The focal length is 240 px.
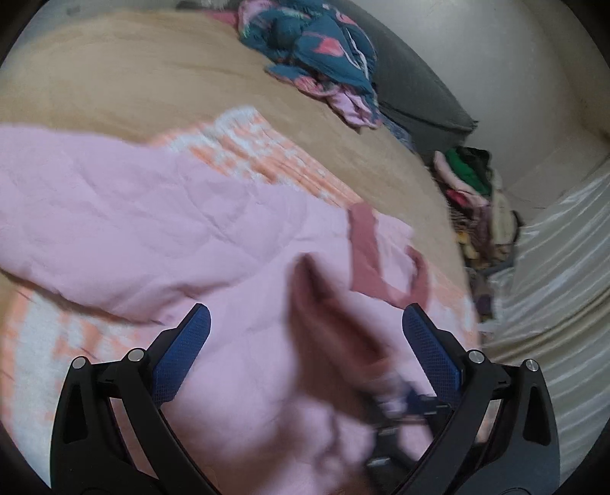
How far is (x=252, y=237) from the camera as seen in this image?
0.232 meters

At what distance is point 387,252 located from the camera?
402mm

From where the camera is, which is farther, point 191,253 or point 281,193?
point 281,193

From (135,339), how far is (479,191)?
1.904 m

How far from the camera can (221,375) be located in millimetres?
146

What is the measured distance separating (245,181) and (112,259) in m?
0.177

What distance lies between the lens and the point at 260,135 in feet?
1.289

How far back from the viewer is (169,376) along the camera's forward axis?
65 millimetres

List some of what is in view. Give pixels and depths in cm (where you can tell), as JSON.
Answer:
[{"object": "dark pink collar", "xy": [364, 251], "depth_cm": 33.4}, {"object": "pink quilted jacket", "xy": [213, 236], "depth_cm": 20.2}, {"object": "bed", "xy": [114, 76]}]

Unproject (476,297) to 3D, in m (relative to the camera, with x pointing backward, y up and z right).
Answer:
(-1.284, -0.386, 1.196)

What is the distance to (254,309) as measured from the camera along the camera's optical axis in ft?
0.640

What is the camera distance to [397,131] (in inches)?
56.89

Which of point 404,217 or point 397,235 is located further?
point 404,217

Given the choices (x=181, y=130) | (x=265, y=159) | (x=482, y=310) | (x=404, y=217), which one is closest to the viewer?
(x=181, y=130)

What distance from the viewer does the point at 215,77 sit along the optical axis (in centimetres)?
43.9

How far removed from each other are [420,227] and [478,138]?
5.497 feet

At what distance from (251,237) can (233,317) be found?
0.085m

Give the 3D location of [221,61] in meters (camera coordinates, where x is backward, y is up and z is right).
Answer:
(-0.508, 0.536, -0.246)
